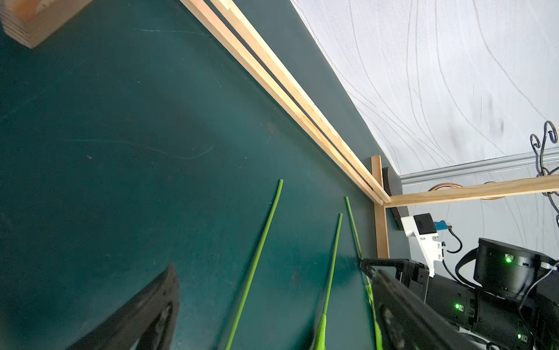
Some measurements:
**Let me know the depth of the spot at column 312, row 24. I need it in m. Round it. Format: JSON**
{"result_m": 0.44}

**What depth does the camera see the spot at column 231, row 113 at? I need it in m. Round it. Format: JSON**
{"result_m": 0.23}

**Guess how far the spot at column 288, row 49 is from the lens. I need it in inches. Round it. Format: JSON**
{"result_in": 14}

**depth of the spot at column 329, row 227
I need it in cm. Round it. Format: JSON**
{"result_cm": 33}

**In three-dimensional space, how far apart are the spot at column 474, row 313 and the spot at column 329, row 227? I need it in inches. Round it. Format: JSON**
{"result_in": 8}

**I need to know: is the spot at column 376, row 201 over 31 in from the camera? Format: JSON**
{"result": false}

